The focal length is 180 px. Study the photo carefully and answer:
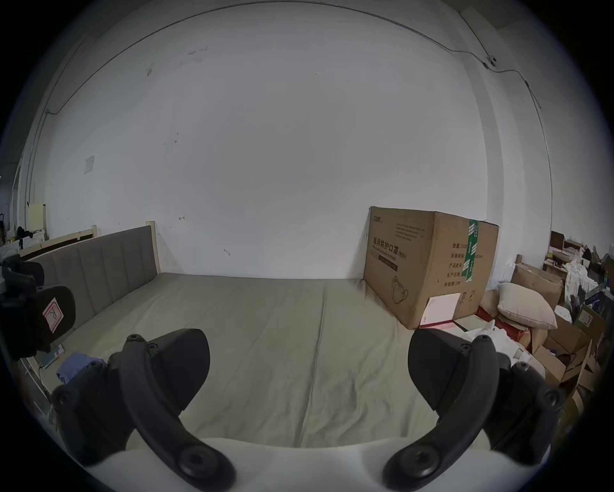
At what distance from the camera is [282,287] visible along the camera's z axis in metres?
1.023

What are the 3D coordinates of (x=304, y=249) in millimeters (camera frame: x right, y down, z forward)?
(-15, 17, 1140)

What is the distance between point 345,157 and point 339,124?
0.226 m

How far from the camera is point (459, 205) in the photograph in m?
1.147

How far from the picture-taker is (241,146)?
3.155 feet

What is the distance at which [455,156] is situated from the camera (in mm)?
1048

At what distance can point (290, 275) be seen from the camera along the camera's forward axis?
1.171 metres

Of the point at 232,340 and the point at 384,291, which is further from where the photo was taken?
the point at 384,291

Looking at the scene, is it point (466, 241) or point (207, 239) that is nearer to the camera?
point (466, 241)

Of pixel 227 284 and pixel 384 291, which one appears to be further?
pixel 227 284

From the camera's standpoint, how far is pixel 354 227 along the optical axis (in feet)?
3.725

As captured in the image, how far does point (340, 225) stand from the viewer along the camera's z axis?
3.690 feet

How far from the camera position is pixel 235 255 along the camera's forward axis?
1113 mm

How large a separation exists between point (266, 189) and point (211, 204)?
1.207 ft

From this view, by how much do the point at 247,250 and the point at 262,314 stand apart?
0.495 metres

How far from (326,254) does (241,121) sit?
102.3 cm

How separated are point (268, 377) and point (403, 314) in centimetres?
61.1

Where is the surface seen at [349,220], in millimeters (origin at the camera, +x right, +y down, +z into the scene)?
(268, -161, 1122)

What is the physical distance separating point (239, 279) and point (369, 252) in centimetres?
84.9

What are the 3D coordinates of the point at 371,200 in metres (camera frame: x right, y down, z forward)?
(0.417, -0.298, 1.100)

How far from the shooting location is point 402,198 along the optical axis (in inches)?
43.58
